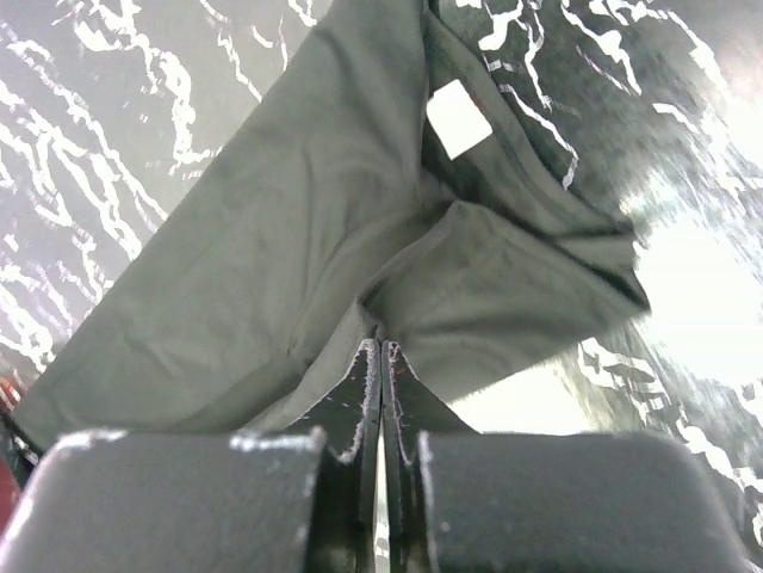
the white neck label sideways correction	right by 3.9 cm
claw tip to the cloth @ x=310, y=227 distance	16.5 cm
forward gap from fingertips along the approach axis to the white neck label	14.0 cm
